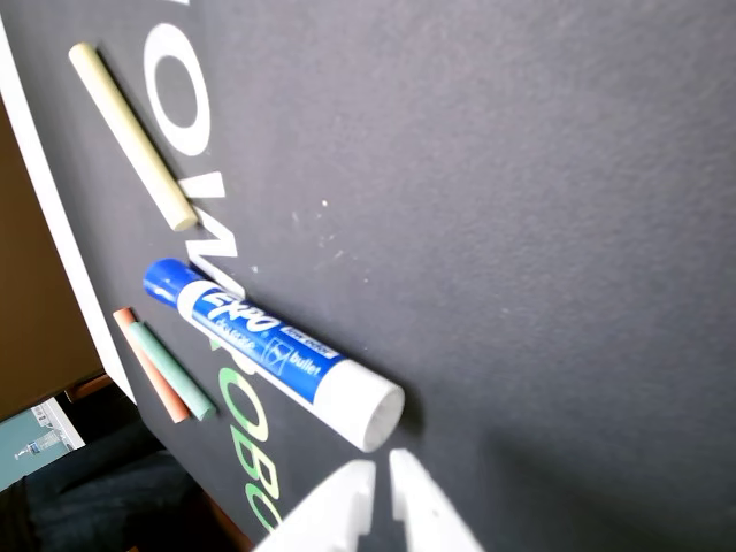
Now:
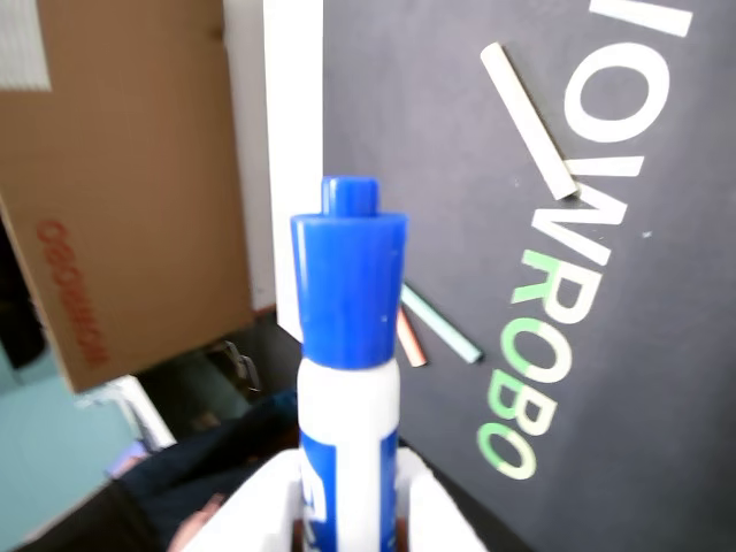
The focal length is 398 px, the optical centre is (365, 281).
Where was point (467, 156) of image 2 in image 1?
[126, 180]
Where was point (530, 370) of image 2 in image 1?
[249, 427]
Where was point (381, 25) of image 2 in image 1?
[36, 36]
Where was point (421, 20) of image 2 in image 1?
[52, 25]
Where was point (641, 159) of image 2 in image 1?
[219, 175]
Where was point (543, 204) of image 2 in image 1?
[185, 235]
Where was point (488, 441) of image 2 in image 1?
[254, 502]
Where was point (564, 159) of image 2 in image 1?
[176, 180]
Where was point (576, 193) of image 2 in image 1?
[200, 220]
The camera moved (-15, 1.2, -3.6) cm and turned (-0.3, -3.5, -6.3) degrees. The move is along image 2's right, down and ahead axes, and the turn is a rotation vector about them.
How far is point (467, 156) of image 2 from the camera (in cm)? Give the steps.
In image 1: (126, 180)
Lens distortion: small
Corrected for the turn = (126, 180) rotated by (0.3, 3.5, 6.3) degrees = (170, 158)
Shift in x = 170 - 467 = -297 px
Pixels from centre = 170 - 365 = -195 px
Depth = (focal length * move right - pixels from centre * move ahead) / shift = (398 * (-15) - (-195) * (-3.6)) / (-297) = (-5970 - 702) / (-297) = -6672 / (-297) = 22.5 cm
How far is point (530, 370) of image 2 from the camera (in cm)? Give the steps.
In image 1: (249, 427)
Lens distortion: small
Corrected for the turn = (249, 427) rotated by (0.3, 3.5, 6.3) degrees = (260, 410)
Shift in x = 260 - 530 = -270 px
Pixels from centre = 260 - 365 = -105 px
Depth = (focal length * move right - pixels from centre * move ahead) / shift = (398 * (-15) - (-105) * (-3.6)) / (-270) = (-5970 - 378) / (-270) = -6348 / (-270) = 23.5 cm
